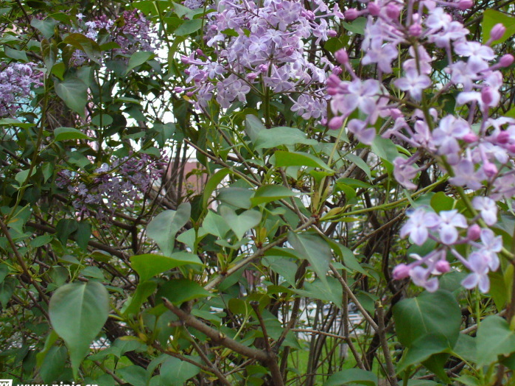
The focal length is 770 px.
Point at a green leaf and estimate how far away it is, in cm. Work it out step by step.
Location: (427, 325)
Opposite edges: (426, 367), (429, 292)
Span in pixels = √((429 − 426)² + (367 − 292)²) = 75 px
Physical span ≈ 4.1 cm
Distance = focal length × physical span / span in pixels = 770 × 4.1 / 75 = 42.1 cm
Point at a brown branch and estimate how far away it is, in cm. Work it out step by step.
Location: (217, 335)
Opposite edges: (163, 303), (267, 362)
Span in pixels = √((267 − 163)² + (362 − 303)²) = 120 px
Physical span ≈ 7.0 cm
Distance = focal length × physical span / span in pixels = 770 × 7.0 / 120 = 44.9 cm
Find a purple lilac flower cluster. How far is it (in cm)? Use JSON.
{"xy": [418, 89], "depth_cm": 33.3}
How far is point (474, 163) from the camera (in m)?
0.340
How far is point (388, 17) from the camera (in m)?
0.334
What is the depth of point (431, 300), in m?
0.430
